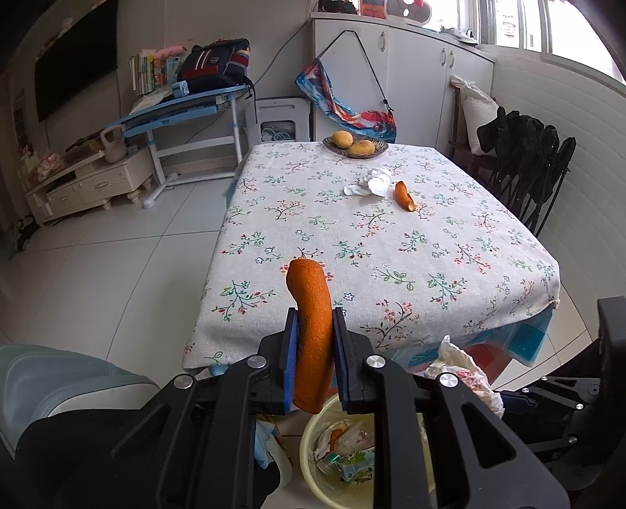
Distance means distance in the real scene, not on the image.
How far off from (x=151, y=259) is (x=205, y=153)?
903mm

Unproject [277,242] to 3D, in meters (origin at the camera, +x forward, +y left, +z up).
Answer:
(0.269, 0.039, 0.014)

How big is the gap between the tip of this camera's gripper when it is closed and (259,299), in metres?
0.09

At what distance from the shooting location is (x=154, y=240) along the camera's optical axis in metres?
0.96

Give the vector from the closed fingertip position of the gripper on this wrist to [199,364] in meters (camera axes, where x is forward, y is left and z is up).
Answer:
(0.052, 0.099, -0.063)

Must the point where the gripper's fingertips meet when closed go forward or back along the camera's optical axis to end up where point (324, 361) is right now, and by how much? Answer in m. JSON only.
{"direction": "back", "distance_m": 0.035}

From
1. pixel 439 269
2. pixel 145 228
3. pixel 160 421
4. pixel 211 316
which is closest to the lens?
pixel 160 421

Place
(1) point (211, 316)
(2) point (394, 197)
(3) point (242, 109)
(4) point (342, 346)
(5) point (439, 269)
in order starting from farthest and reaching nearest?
1. (3) point (242, 109)
2. (2) point (394, 197)
3. (5) point (439, 269)
4. (1) point (211, 316)
5. (4) point (342, 346)

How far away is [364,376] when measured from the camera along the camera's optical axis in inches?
2.88

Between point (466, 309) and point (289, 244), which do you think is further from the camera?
point (289, 244)

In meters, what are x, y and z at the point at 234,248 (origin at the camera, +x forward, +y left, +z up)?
(0.259, 0.085, 0.006)

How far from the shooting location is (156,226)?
1050 millimetres

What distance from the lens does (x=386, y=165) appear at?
456mm

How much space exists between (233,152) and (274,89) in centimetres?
49.2

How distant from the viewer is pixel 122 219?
111.9 centimetres

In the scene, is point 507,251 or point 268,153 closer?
point 507,251

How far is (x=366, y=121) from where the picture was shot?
1145 mm

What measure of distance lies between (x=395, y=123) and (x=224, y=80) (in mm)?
961

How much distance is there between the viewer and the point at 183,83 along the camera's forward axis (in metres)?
0.77

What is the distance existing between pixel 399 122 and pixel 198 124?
4.087 ft

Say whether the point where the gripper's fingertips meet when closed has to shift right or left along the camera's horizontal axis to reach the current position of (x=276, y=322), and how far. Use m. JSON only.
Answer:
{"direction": "left", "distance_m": 0.029}

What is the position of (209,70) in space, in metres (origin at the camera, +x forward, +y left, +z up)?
(0.768, 0.455, 0.815)

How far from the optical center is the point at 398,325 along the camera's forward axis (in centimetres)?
19.7

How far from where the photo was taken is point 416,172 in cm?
43.9

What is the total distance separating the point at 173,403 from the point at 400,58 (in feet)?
4.97

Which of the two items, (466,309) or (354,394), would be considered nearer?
(354,394)

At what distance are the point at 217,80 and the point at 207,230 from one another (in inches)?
27.49
